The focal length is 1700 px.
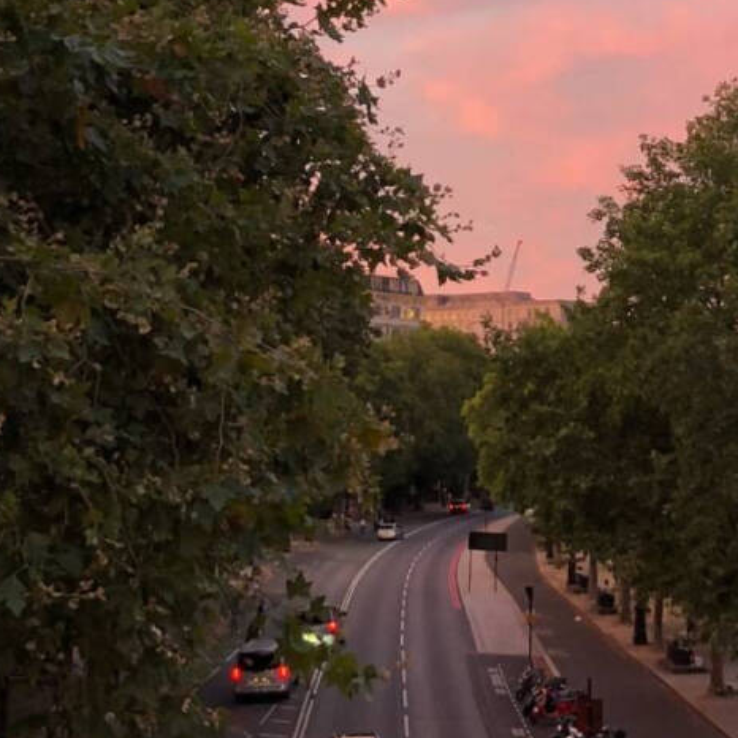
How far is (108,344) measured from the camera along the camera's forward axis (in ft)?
33.1

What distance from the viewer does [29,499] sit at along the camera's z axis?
9.77m

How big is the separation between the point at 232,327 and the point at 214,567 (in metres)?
1.49

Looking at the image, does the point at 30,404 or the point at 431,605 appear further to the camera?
the point at 431,605

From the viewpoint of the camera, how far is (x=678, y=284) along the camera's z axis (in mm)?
50950

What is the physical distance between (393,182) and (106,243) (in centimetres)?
423

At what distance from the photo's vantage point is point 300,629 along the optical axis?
33.1ft

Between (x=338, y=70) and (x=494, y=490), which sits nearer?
(x=338, y=70)

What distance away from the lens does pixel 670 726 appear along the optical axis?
49.4m

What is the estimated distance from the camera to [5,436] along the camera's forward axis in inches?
394

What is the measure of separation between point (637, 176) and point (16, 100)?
47.5 meters

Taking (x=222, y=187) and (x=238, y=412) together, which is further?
(x=222, y=187)

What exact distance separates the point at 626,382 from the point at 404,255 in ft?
124

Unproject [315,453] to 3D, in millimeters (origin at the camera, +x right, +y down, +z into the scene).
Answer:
(-346, 552, 11055)

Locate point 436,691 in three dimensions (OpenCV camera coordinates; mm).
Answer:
(2169, 10395, 54621)

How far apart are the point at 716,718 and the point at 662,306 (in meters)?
12.5

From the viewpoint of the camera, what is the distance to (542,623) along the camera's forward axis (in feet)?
239

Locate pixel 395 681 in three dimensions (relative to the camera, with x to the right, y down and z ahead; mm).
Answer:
(870, 10421, 56411)

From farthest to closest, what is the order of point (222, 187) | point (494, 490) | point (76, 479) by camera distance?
point (494, 490)
point (222, 187)
point (76, 479)

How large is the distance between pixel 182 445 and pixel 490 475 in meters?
66.4

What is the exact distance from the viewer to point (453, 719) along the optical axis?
49534 mm

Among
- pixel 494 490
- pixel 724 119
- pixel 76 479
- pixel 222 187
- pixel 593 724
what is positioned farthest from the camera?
pixel 494 490

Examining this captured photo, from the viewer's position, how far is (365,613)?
240 feet
